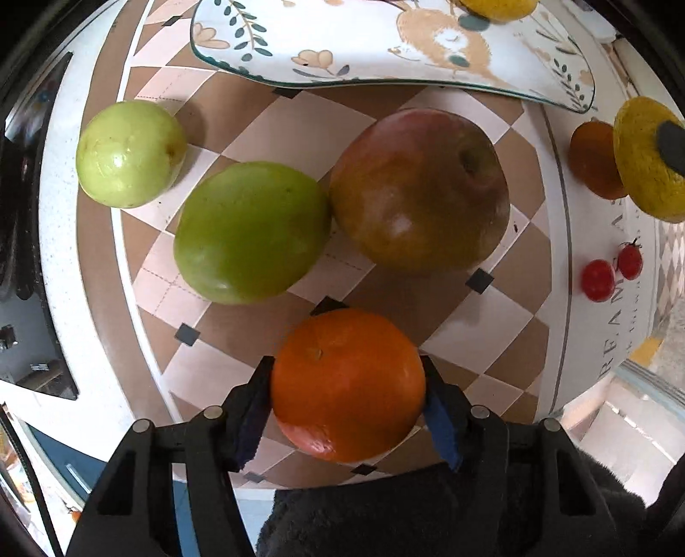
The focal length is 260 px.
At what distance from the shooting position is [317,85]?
8.4 centimetres

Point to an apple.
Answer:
[419,188]

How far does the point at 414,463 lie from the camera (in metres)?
0.15

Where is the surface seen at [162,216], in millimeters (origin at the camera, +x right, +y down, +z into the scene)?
(-94, -39, 108)

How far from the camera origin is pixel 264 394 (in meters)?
0.09

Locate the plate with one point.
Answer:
(343,47)

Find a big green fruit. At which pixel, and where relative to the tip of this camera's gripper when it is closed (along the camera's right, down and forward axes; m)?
[250,231], offset (-0.028, -0.052, -0.057)

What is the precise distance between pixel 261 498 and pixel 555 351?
0.811 feet

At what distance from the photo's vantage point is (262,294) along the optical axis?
3.37 inches

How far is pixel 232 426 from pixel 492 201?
0.10 m

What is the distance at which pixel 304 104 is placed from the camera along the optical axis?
10.1 centimetres

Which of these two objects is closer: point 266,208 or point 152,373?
point 266,208

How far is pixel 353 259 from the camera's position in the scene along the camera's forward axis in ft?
0.39

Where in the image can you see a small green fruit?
(129, 152)

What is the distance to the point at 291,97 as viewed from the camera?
9.9 cm

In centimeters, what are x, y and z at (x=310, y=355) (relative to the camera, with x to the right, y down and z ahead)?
(-1.1, 2.2, 8.5)

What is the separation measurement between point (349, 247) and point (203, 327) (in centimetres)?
8.5

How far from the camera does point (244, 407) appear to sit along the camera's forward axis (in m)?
0.08

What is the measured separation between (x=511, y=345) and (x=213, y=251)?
0.519 feet

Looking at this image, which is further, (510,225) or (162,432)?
(510,225)

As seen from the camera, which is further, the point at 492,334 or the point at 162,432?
the point at 492,334
